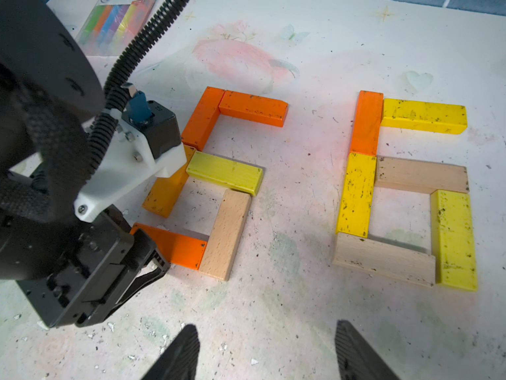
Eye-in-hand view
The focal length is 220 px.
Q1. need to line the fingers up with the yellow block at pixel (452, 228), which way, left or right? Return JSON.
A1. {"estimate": "right"}

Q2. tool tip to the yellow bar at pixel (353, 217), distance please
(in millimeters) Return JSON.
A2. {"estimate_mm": 169}

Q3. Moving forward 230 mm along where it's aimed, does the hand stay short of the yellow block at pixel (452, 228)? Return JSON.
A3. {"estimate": false}

